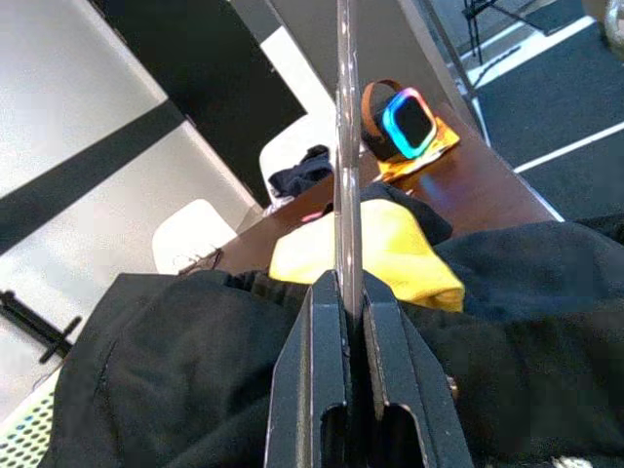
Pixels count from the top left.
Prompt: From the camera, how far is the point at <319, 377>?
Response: The point at <319, 377> sits about 7.0 cm away.

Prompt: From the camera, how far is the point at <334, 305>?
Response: The point at <334, 305> sits about 8.7 cm away.

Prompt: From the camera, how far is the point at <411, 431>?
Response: The point at <411, 431> sits about 6.4 cm away.

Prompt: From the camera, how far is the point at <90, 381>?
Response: The point at <90, 381> sits about 19.9 cm away.

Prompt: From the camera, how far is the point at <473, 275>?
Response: The point at <473, 275> sits about 27.6 cm away.

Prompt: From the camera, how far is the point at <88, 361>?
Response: The point at <88, 361> sits about 21.1 cm away.

